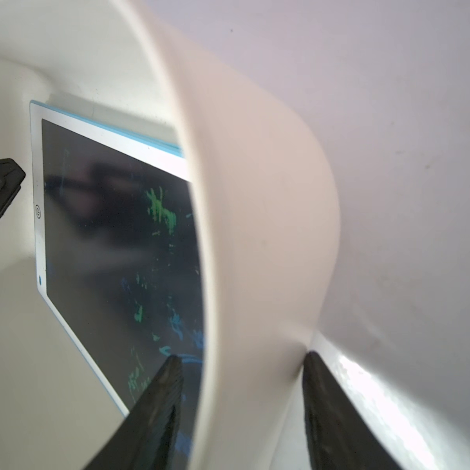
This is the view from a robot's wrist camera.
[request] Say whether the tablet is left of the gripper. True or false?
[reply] true
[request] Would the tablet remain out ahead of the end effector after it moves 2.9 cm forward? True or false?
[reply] true
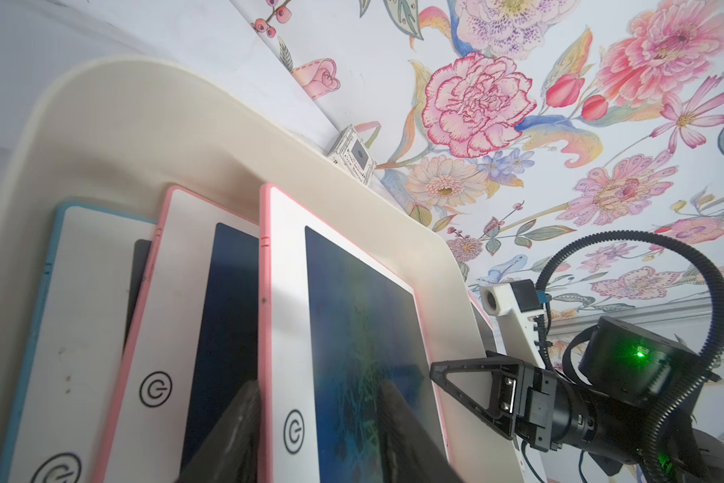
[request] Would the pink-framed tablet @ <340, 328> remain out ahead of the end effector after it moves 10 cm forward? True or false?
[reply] false
